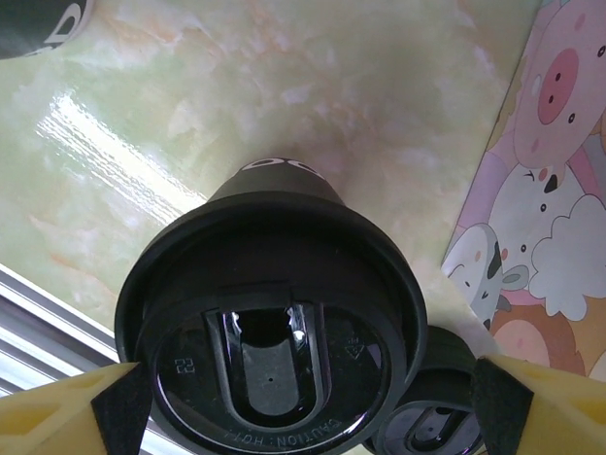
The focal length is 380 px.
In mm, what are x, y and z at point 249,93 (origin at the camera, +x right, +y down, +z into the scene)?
(-26, -65, 184)

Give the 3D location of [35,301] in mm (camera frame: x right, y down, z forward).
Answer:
(-160, 45, 225)

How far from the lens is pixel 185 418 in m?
0.102

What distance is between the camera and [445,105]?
19.1 centimetres

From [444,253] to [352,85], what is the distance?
0.112m

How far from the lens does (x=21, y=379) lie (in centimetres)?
24.9

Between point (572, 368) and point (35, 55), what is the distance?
254 mm

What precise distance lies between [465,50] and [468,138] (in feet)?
0.142

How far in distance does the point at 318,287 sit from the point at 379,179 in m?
0.134

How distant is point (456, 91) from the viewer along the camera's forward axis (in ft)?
0.617

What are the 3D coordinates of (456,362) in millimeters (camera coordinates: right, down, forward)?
(90, 79, 219)

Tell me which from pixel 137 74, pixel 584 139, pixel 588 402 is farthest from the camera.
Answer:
pixel 137 74

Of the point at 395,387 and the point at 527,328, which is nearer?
the point at 395,387

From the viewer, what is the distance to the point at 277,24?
172mm

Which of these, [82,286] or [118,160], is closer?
[118,160]

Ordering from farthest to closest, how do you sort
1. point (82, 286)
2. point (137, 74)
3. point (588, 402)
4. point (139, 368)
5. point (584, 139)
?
point (82, 286)
point (137, 74)
point (584, 139)
point (139, 368)
point (588, 402)

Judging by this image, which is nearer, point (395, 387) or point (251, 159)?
point (395, 387)

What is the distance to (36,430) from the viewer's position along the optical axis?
0.203 ft

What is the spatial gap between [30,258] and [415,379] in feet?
0.754

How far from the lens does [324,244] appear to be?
9.3 cm

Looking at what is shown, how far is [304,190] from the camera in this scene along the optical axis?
130 mm

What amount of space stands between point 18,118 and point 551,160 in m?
0.242

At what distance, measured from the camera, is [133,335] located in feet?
0.329
